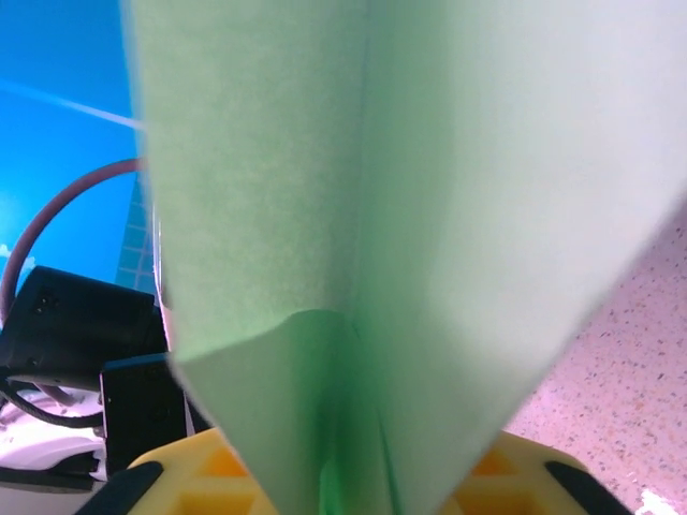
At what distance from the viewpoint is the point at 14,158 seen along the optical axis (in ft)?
1.83

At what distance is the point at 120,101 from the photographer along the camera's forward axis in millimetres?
601

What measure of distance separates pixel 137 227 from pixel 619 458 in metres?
0.66

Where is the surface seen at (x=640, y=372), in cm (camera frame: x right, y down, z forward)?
(19.8, 7.5, 27.9)

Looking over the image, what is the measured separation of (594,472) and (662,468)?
0.155 feet

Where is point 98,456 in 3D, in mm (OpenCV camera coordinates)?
(-255, 201, 429)

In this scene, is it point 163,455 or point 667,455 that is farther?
point 667,455

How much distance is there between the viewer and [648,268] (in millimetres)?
290

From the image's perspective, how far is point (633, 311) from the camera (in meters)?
0.29

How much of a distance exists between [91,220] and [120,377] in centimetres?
57.5

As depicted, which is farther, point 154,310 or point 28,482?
point 28,482

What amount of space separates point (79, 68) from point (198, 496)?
69.0cm

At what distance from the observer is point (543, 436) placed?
1.106ft

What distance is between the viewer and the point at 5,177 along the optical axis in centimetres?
55.6

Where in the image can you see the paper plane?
(408,215)

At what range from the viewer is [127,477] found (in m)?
0.06

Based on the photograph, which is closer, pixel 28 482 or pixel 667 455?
pixel 667 455

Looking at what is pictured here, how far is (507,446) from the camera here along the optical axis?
0.222ft
